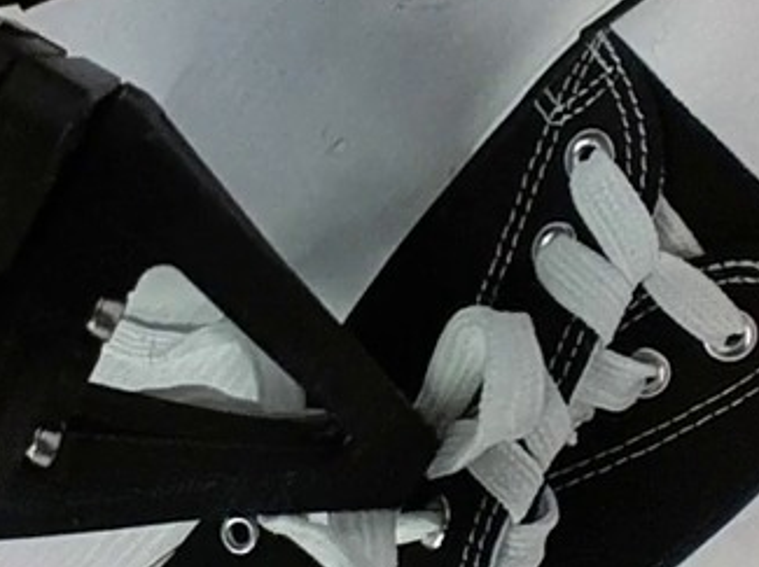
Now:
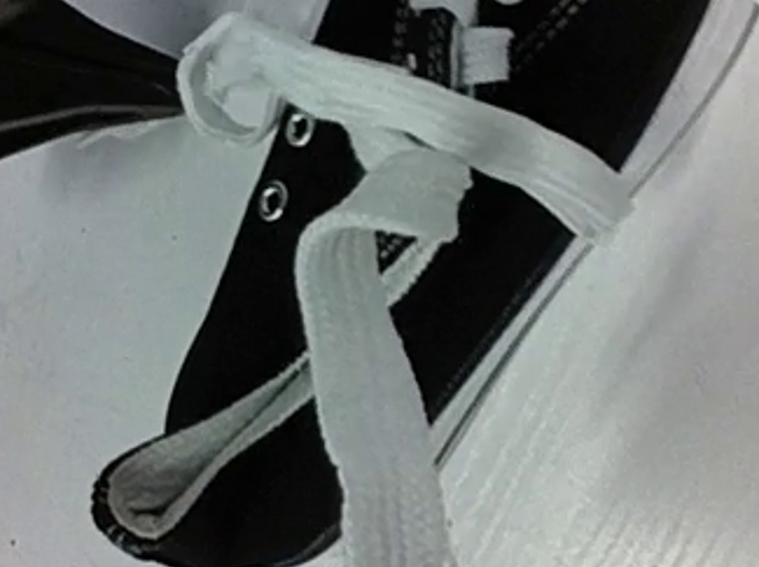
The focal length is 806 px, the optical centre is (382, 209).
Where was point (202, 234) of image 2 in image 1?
hidden
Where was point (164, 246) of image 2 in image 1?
hidden
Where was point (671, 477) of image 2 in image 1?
out of view
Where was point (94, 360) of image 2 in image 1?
out of view
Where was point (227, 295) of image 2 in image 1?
out of view
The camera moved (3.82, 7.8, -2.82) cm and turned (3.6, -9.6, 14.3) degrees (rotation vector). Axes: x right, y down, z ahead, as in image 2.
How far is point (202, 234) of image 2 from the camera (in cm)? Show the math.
Same point in image 1: hidden, so can't triangulate
Depth: about 23.1 cm
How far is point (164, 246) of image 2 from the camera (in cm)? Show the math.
Same point in image 1: hidden, so can't triangulate
Depth: about 23.8 cm
